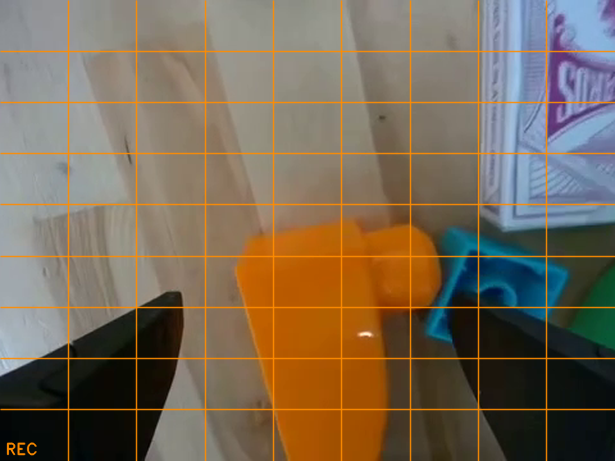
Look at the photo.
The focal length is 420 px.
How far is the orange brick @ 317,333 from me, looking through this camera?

4.7 in

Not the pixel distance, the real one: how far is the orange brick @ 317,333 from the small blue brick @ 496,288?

2.2 in

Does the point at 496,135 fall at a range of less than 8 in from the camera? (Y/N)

Y

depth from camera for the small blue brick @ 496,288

5.1 in

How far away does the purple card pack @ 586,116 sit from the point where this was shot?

4.6 in

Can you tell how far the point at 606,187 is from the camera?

4.8 in

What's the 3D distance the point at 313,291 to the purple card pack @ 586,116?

3.5 in

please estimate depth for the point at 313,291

4.6 in

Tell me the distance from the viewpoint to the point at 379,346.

4.8 in

